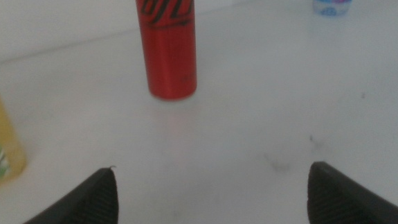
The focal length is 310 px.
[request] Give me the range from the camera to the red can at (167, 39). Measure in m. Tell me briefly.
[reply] Depth: 0.298 m.
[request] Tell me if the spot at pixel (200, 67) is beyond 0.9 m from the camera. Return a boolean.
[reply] False
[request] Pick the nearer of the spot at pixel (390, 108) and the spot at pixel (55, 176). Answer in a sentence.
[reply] The spot at pixel (55, 176) is nearer the lens.
